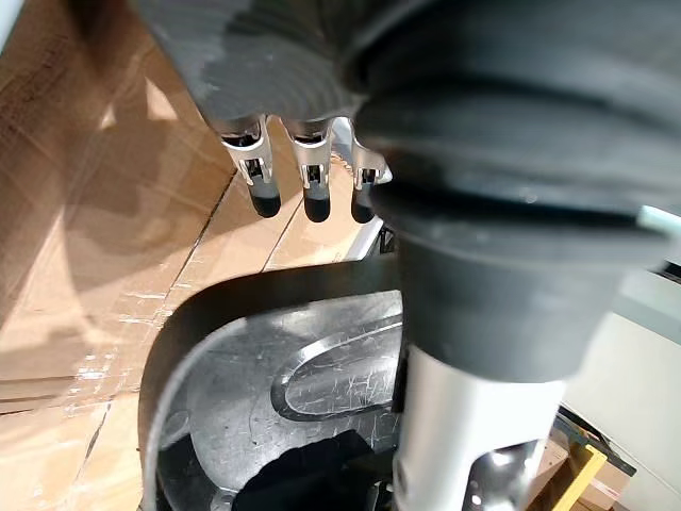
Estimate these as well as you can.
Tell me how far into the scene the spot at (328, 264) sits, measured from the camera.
around 117 mm
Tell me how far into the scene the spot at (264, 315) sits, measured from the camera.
around 94 mm
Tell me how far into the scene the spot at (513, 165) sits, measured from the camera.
around 47 mm
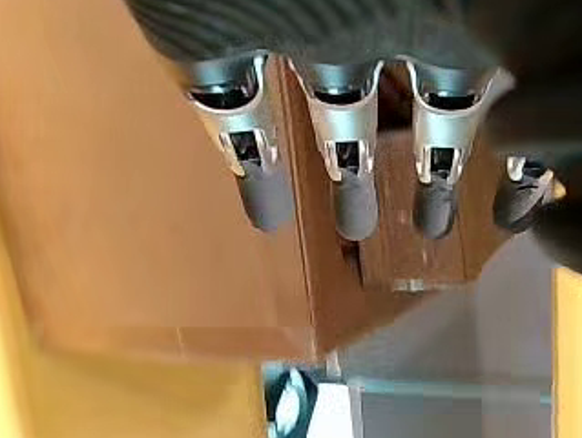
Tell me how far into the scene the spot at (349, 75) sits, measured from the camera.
around 129 mm
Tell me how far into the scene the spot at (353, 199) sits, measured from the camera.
around 177 mm
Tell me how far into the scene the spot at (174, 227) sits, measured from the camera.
around 360 mm
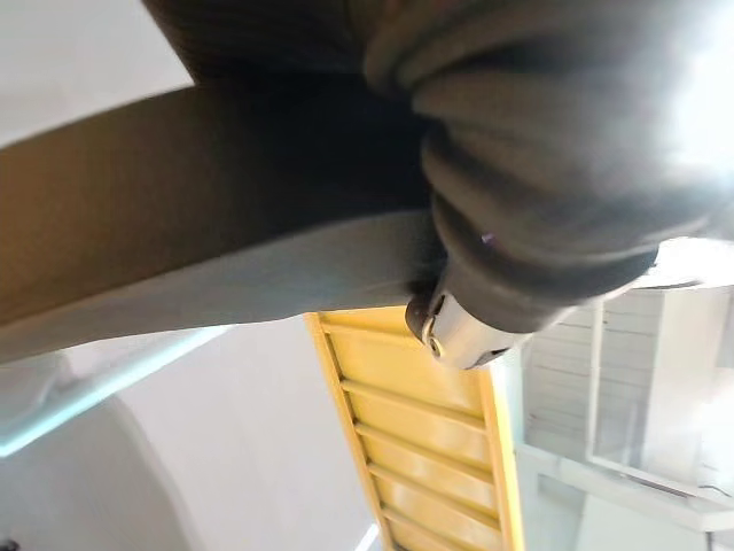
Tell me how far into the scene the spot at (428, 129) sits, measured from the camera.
around 63 mm
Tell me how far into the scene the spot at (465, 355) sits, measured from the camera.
around 98 mm
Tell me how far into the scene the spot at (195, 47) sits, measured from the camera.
around 61 mm
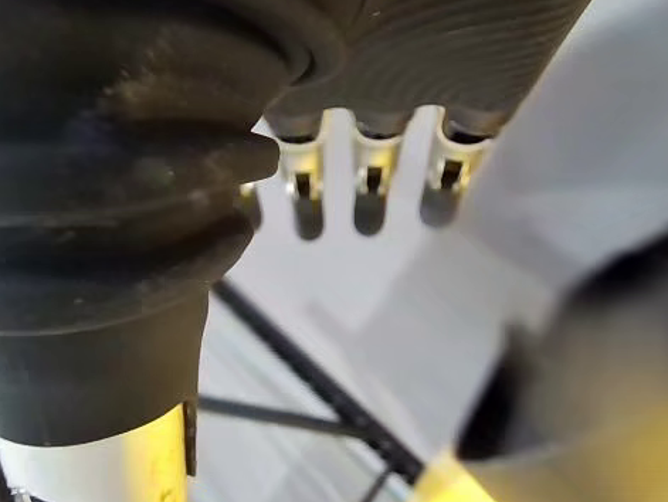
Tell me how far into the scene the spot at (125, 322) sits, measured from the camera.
around 58 mm
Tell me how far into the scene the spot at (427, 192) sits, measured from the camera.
around 151 mm
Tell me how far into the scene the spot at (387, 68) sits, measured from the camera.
around 82 mm
